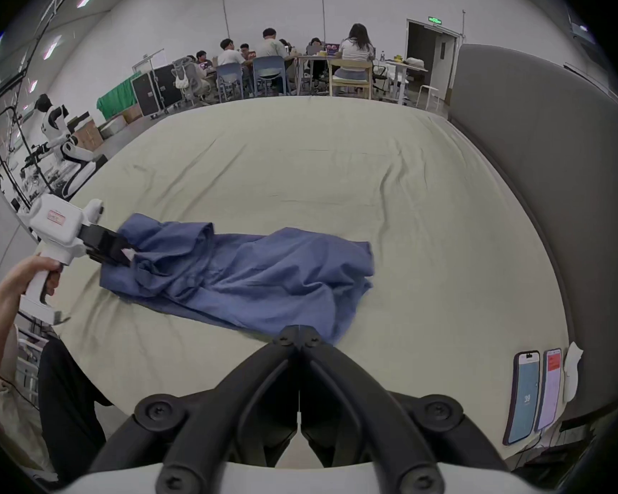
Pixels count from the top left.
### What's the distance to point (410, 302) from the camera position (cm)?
26.1 centimeters from the camera.

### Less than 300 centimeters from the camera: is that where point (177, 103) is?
No.

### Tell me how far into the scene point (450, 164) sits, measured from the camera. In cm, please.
Point (450, 164) sits about 50.1 centimeters away.

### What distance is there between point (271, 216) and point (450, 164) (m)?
They're about 0.566 meters apart.

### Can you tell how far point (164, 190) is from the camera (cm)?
Estimated at 44.2 centimeters.

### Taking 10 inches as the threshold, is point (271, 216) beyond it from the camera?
Yes.

